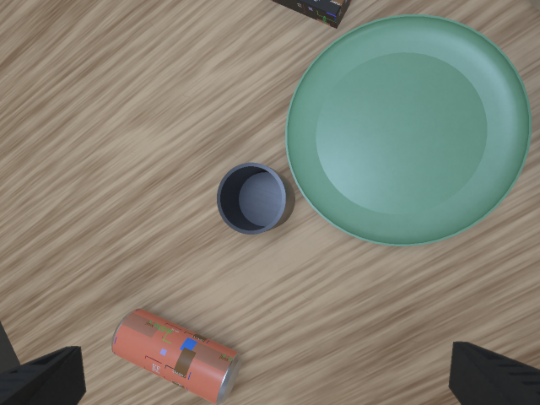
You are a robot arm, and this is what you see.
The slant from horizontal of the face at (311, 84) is 22 deg.
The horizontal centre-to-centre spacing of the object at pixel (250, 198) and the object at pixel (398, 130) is 151 millimetres.
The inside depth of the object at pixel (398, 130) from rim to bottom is 14 millimetres.
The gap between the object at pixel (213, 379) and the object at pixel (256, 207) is 128 millimetres.
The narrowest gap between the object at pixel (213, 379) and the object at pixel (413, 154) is 168 millimetres.
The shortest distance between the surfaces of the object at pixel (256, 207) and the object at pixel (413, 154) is 6 millimetres.
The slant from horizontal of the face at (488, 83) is 15 deg.
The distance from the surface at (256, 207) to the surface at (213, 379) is 177 millimetres.
